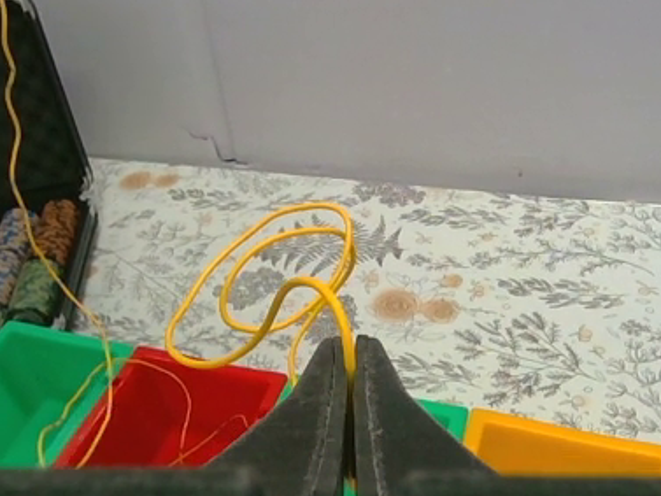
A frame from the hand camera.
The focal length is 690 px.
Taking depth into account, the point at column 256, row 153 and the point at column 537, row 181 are 321 millimeters apart.
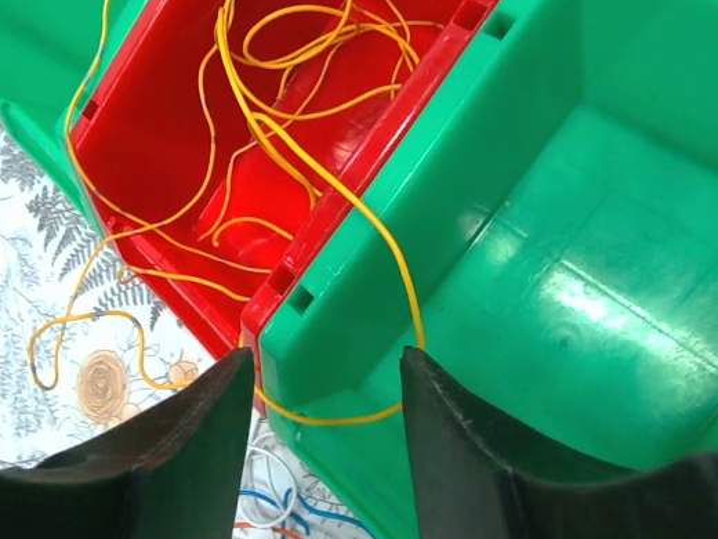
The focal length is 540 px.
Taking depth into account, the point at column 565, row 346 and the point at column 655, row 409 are 34 millimeters apart.
